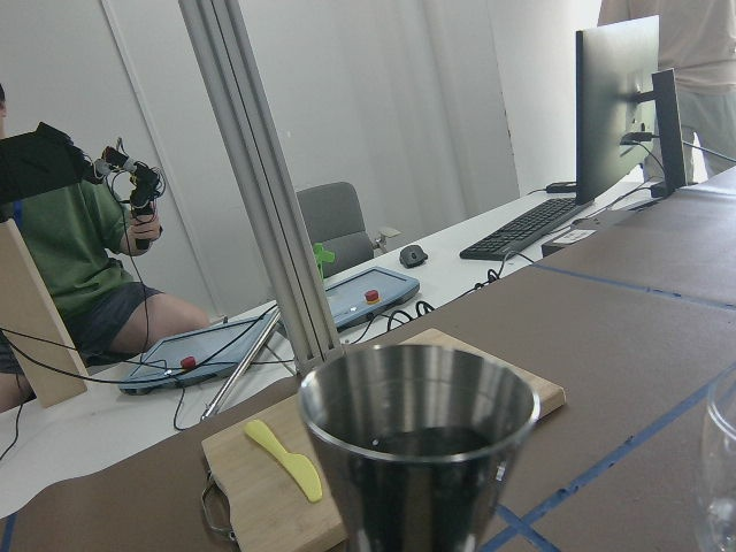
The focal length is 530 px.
Query: farther from camera: pixel (352, 274) or pixel (39, 423)?
1: pixel (352, 274)
2: pixel (39, 423)
Result: 1
Query: How far away from the viewer does pixel (622, 204) sit?
1: 4 feet
2: 14 feet
3: 8 feet
Result: 1
Query: Is the gap between the camera and pixel (99, 245) smaller than 4.1 feet?
1: Yes
2: No
Result: 2
Query: How far is pixel (664, 106) from where the picture was taken?
1: 1 foot
2: 4 feet
3: 2 feet
Result: 2
